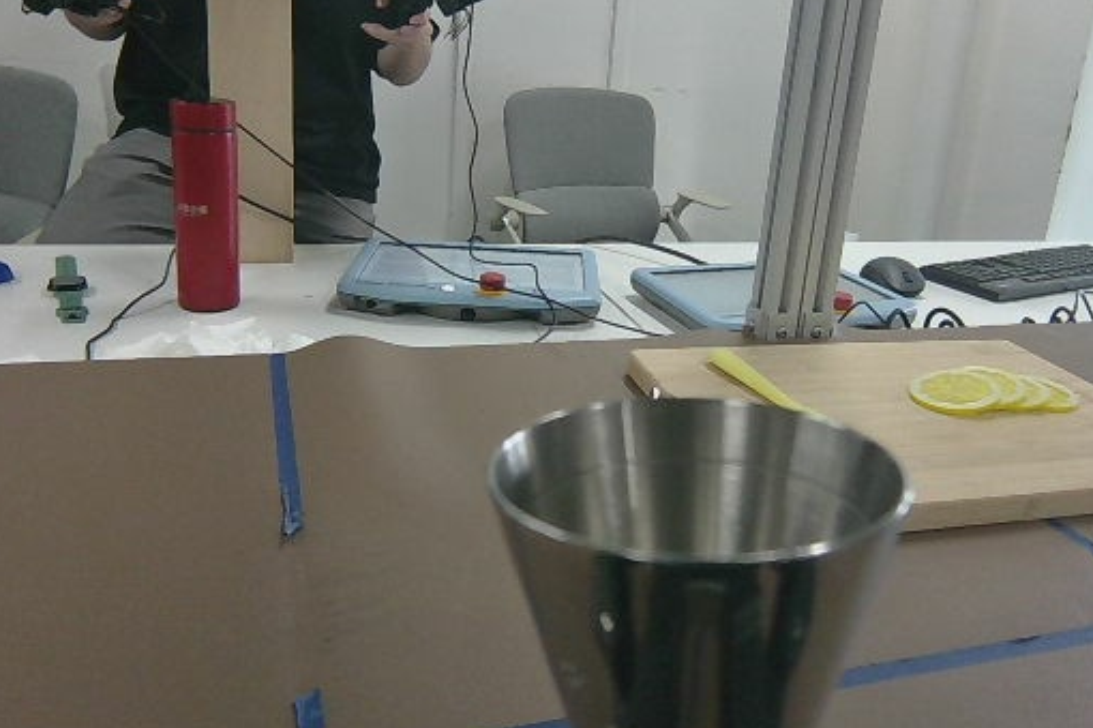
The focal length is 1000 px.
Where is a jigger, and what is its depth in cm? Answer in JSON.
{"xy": [729, 647], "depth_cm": 10.0}
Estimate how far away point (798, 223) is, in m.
0.766
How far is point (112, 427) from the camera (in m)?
0.571
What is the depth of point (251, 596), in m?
0.430
